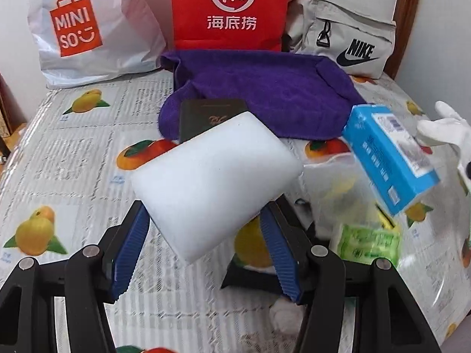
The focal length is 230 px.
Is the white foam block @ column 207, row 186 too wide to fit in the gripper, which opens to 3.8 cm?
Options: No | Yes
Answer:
Yes
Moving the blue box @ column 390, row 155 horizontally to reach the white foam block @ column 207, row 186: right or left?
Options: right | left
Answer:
left
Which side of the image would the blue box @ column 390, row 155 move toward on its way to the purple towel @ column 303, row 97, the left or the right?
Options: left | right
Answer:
left
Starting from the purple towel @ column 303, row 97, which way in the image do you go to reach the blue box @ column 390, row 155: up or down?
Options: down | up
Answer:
down
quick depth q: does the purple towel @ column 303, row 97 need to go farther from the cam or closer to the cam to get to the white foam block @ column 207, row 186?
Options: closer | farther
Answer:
closer
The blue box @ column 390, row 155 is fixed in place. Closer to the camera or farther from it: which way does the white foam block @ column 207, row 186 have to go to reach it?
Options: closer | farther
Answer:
farther
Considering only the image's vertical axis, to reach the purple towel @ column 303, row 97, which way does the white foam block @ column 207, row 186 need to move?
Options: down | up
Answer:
up
